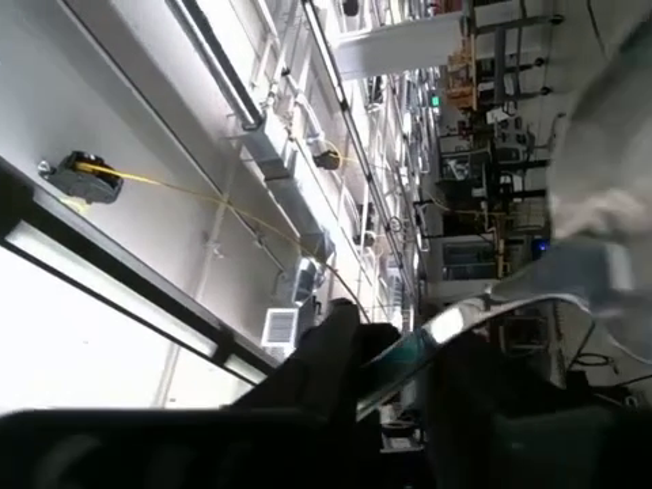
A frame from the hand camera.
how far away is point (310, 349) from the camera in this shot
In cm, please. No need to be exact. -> 8
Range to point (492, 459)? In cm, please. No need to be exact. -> 7
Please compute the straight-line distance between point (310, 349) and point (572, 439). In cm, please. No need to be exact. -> 5
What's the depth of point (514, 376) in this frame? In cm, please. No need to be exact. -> 7
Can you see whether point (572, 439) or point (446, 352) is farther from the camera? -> point (446, 352)
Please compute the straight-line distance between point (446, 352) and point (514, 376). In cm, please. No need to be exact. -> 2
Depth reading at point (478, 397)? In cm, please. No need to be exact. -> 7
